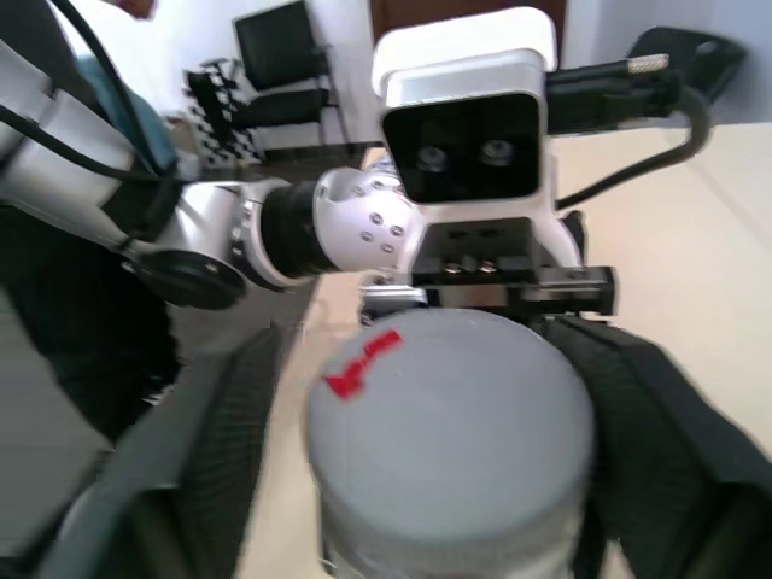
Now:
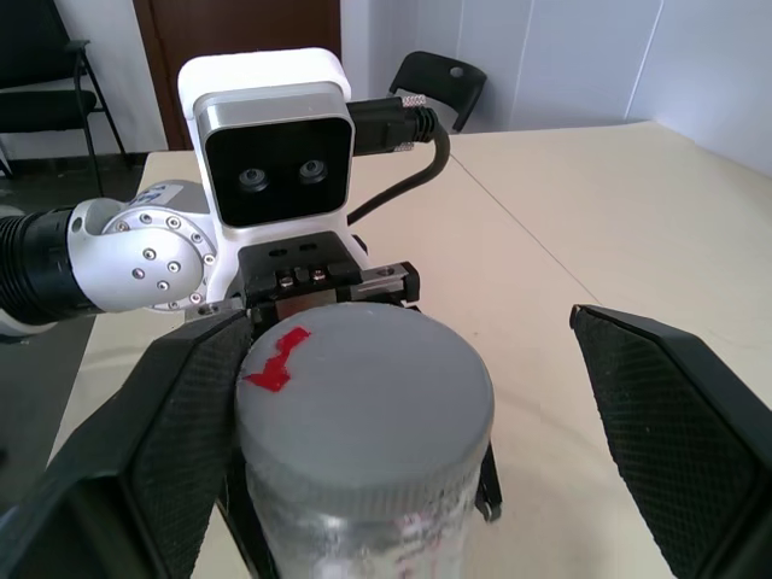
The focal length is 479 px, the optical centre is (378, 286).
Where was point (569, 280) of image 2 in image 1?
out of view
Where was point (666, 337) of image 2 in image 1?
on the gripper
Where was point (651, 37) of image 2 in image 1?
out of view
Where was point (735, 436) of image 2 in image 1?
on the gripper
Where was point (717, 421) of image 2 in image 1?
on the gripper
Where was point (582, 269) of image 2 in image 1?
out of view
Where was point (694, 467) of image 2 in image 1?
on the gripper
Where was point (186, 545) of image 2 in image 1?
on the gripper
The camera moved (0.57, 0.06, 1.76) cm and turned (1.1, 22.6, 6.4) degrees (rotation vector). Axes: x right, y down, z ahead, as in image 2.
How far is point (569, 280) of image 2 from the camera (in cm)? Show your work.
Match in image 1: out of view, so can't triangulate
Depth ~ 42.0 cm
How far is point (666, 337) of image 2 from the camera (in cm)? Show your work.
Match in image 1: it moves with the camera, so can't triangulate
Depth ~ 7.5 cm
